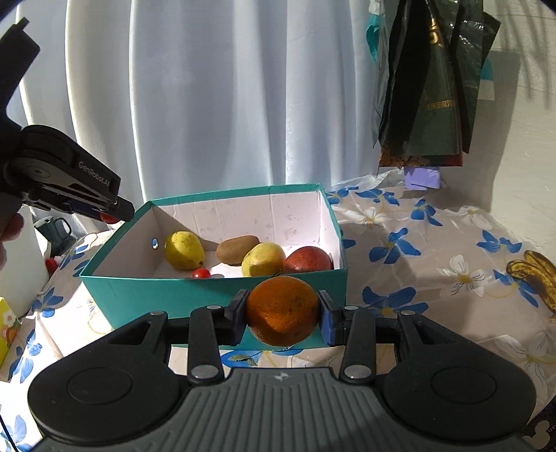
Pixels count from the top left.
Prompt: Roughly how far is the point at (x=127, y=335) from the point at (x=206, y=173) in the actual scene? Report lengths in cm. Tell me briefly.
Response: approx 54.4 centimetres

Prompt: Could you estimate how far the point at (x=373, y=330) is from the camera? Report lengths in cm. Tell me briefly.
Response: I'd estimate 7.6 centimetres.

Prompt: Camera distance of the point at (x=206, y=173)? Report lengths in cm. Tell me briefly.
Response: It's 57.2 centimetres away.

